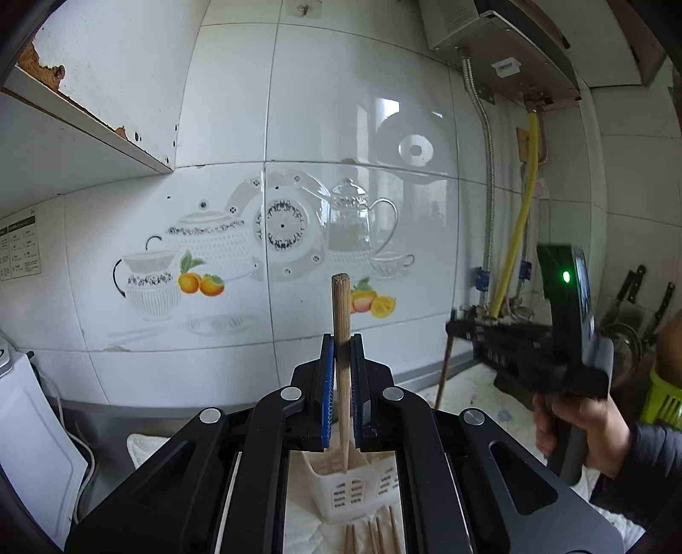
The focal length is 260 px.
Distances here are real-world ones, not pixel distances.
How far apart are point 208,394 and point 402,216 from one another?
0.419 meters

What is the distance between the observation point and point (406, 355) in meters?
0.460

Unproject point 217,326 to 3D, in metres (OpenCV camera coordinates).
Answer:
(-0.176, 0.071, 0.331)

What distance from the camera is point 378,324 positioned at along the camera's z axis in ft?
1.384

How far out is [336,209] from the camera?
0.358m

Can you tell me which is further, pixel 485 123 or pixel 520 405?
pixel 520 405

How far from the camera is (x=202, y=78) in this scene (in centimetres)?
24.6

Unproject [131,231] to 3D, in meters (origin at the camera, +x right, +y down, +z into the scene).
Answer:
(-0.282, -0.059, 0.261)

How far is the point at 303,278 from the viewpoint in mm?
362

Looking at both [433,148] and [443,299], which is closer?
[433,148]

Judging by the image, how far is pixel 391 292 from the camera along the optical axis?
0.417 m

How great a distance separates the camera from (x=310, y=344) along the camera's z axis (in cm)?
38.6

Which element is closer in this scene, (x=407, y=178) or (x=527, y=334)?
(x=527, y=334)

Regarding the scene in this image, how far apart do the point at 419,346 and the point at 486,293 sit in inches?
6.56

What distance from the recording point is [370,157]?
35.9 cm

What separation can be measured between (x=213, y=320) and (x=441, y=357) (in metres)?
0.429

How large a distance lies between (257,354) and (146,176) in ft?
0.979

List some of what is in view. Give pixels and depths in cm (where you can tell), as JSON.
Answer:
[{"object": "white slotted utensil holder", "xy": [349, 494], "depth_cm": 23.8}, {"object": "light wooden chopstick", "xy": [341, 323]}]
